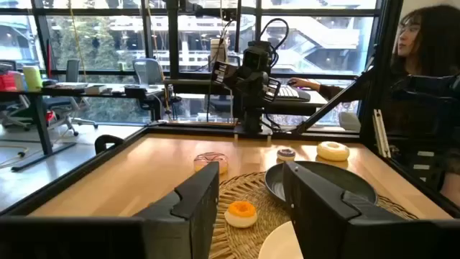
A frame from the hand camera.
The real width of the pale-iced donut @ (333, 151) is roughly eight centimetres.
